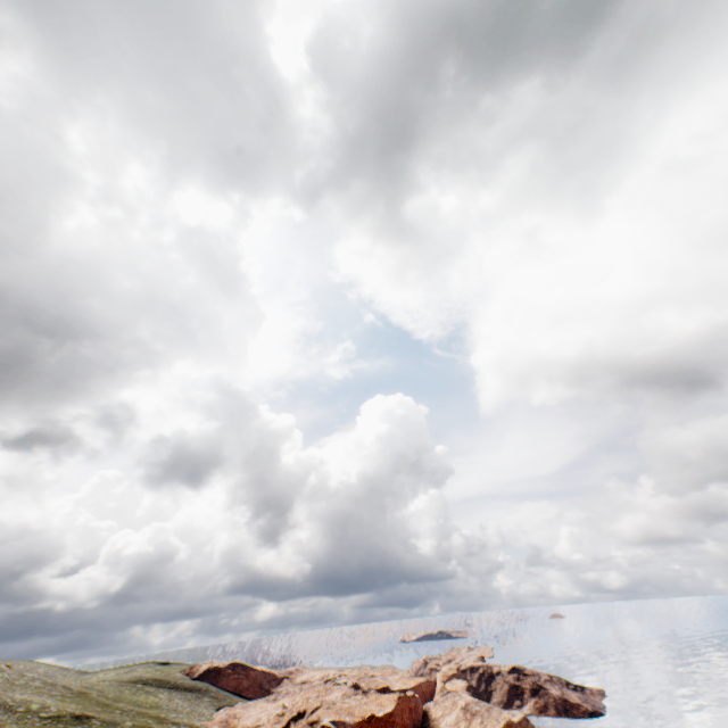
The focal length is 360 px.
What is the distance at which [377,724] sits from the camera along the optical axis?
68.6m

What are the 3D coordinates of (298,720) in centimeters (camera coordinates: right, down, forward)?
(-1270, 6925, 7069)

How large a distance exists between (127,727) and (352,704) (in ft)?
136

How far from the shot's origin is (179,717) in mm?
68375

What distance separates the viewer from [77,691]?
67625 millimetres

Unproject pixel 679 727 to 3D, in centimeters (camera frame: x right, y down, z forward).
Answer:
(6883, 7925, 7938)

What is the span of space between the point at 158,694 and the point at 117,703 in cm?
1182

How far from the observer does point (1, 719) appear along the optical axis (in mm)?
49000

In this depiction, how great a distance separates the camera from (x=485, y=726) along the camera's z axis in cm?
7275

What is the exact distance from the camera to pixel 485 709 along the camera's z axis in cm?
7744

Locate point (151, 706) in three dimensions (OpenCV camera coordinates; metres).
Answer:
(-41.12, 66.48, 70.56)

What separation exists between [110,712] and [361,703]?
4618 cm

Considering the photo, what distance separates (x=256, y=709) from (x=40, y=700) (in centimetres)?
4019

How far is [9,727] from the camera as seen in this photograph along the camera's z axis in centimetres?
4794

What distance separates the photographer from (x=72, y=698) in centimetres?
6272

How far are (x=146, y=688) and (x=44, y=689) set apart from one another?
23.0 meters

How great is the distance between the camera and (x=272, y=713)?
74.5 meters
